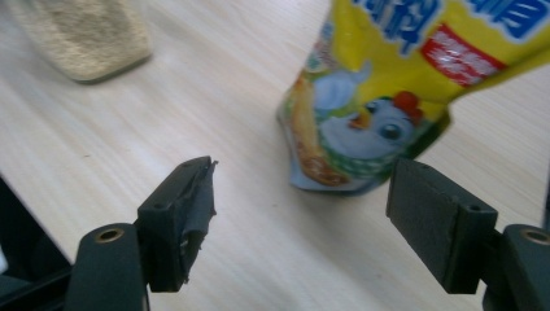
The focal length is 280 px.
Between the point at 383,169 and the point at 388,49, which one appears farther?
the point at 383,169

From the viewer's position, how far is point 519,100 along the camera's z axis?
325mm

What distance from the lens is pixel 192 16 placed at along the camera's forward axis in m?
0.294

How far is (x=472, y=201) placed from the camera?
6.9 centimetres

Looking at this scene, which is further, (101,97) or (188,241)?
(101,97)

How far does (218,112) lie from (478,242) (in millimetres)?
187

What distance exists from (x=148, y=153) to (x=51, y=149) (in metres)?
0.057

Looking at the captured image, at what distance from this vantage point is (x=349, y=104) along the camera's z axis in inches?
5.34

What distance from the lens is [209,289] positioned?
14.6cm

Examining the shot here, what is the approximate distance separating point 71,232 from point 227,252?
8.3 centimetres

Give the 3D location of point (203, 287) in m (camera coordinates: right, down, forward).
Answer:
(-0.037, 0.069, 0.146)

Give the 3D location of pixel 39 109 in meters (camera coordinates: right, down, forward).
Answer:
(-0.160, -0.031, 0.191)

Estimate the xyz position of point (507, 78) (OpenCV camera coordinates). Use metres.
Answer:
(0.079, -0.026, 0.094)

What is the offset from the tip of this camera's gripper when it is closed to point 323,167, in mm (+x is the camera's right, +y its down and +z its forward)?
(19, 0, 46)

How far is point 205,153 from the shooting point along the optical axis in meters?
0.195

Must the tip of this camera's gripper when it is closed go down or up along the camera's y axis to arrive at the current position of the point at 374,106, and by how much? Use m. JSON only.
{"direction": "up", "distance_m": 0.028}

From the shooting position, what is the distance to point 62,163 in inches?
6.74

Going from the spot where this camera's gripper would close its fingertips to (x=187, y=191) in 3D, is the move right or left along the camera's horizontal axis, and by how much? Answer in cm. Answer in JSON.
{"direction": "left", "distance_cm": 3.2}

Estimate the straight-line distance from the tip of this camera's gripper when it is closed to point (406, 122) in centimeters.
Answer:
5.0

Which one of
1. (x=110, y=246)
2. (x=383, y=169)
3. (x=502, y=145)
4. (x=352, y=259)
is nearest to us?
(x=110, y=246)

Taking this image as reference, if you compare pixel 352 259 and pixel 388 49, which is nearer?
pixel 388 49

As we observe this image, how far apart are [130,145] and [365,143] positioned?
149 millimetres

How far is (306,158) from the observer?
16.8cm

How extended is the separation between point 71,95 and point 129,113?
0.044 m

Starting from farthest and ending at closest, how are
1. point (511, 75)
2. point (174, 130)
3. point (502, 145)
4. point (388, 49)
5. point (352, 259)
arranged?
1. point (502, 145)
2. point (174, 130)
3. point (352, 259)
4. point (388, 49)
5. point (511, 75)

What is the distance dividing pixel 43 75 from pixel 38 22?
38mm

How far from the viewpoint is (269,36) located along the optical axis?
0.298 m
